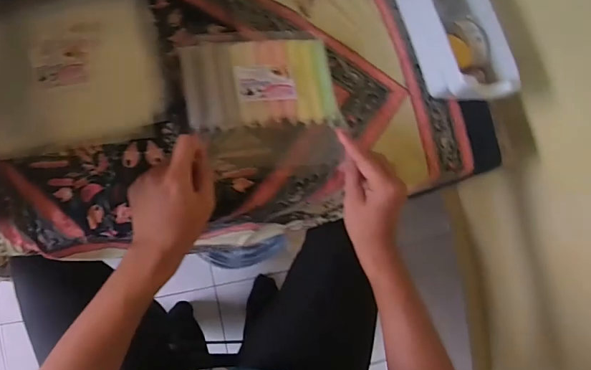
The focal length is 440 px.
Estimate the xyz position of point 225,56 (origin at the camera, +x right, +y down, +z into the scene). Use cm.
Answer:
(-7.5, -15.1, 49.9)

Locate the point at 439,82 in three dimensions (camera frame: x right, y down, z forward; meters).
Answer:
(0.199, -0.136, 0.557)

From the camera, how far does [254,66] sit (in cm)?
50.3

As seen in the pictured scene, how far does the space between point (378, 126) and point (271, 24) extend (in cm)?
18.8

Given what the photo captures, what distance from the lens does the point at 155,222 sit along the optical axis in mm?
408

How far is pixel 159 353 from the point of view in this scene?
2.565ft

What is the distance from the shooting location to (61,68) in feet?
1.54

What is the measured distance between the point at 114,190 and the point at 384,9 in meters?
0.46

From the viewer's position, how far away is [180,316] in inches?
38.01

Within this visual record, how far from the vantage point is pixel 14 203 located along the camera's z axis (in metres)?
0.42

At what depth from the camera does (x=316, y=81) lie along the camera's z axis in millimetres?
519

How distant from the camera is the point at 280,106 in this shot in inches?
19.71

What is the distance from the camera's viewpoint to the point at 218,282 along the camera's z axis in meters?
1.14

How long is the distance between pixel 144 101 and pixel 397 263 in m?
0.34

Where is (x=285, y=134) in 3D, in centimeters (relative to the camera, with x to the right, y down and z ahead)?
(-1.0, -5.8, 50.7)
